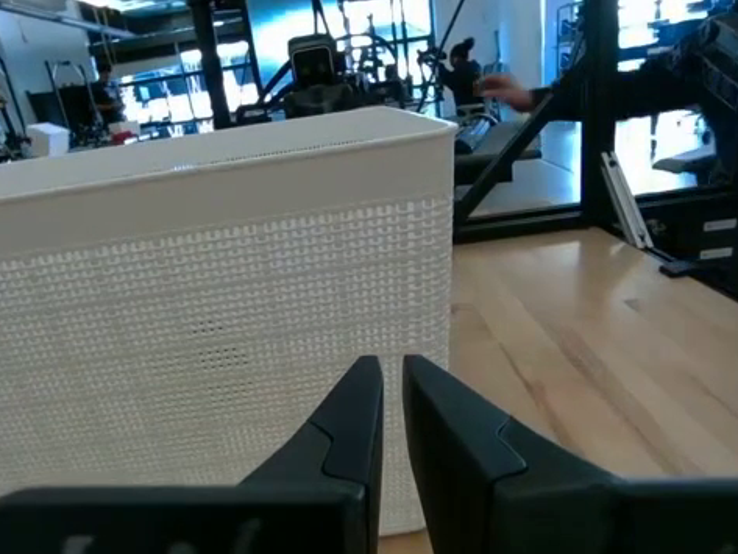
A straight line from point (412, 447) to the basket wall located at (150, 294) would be 14.0 cm long.
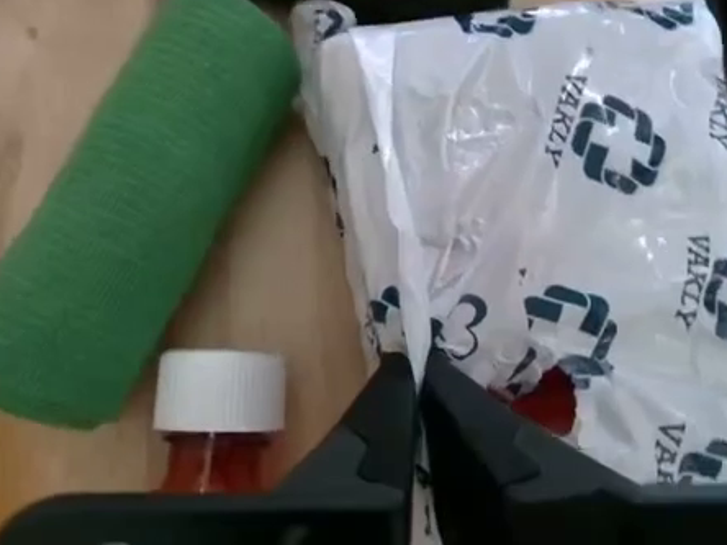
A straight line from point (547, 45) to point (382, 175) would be 5.4 cm long.
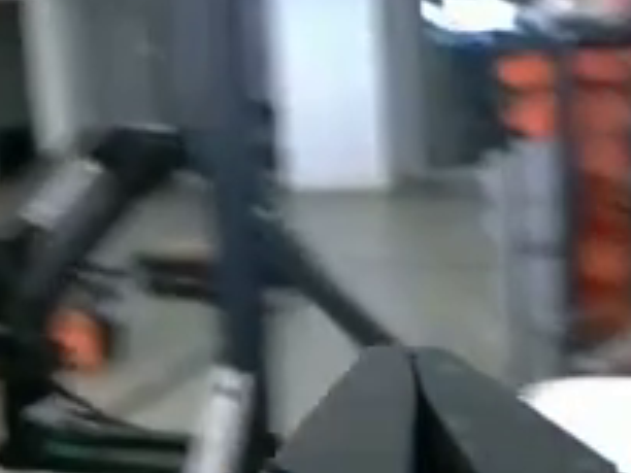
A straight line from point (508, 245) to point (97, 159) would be 193.6 cm long.
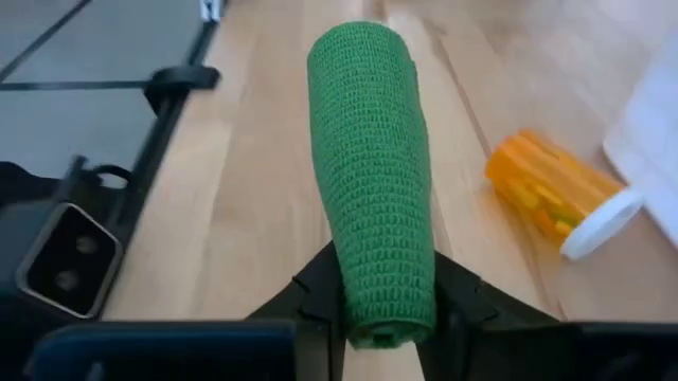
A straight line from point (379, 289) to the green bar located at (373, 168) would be 2.9 cm long.
